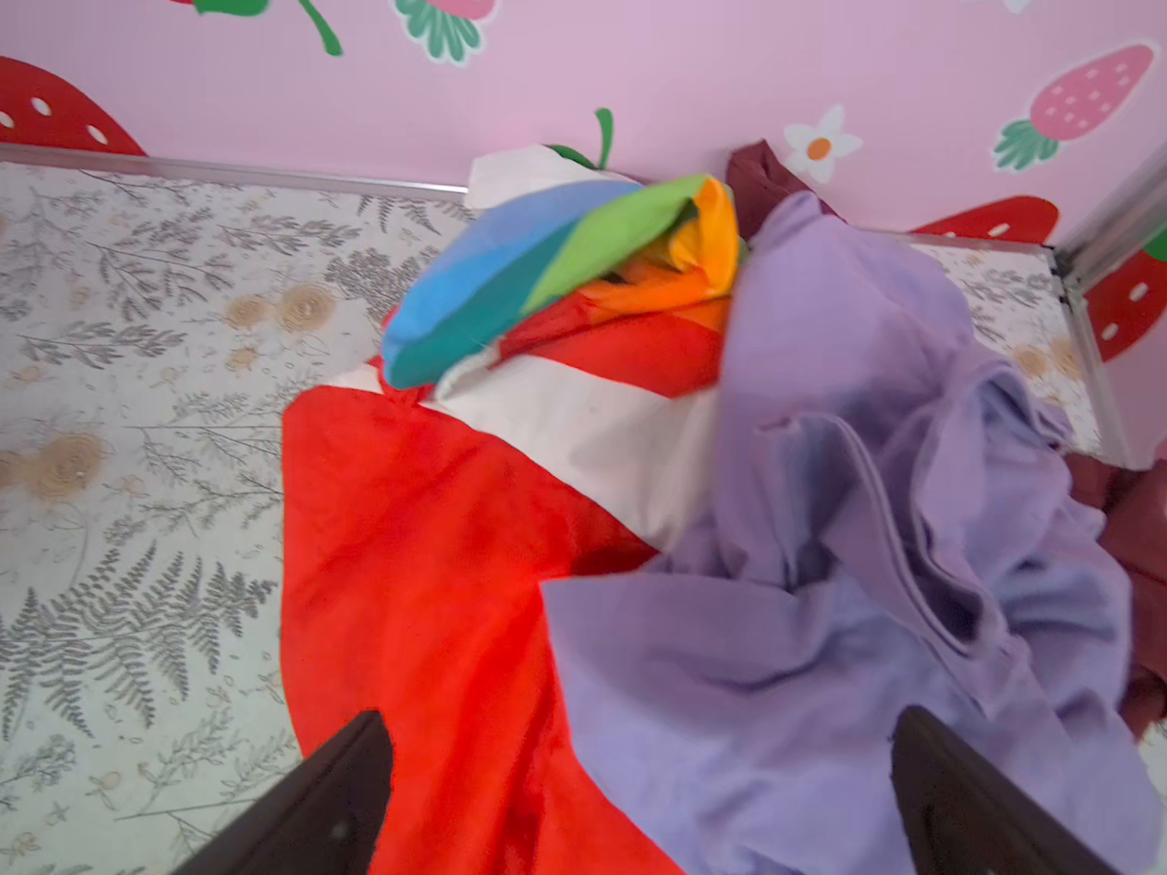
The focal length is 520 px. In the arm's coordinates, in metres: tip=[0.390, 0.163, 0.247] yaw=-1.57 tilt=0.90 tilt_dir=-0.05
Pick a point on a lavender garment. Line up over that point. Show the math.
Lavender garment: at (870, 491)
Going straight down, the gripper lands at: (621, 724)
Gap right in the picture: about 0.070 m
Gap up in the picture: about 0.058 m
Picture right, in the arm's axes = (cos(yaw), sin(yaw)) = (cos(-1.57), sin(-1.57)) = (0.001, -1.000)
Picture up, in the arm's axes = (-sin(yaw), cos(yaw)) = (1.000, 0.001)
Move = gap right * picture right + gap up * picture up = 0.070 * (0.001, -1.000) + 0.058 * (1.000, 0.001) = (0.058, -0.070) m
Goal = tip + move = (0.390, 0.163) + (0.058, -0.070) = (0.448, 0.093) m
Distance to move = sqrt(0.058^2 + (-0.070)^2) = 0.091 m
Already lined up (within 0.02 m)? 0.091 >= 0.02, so no
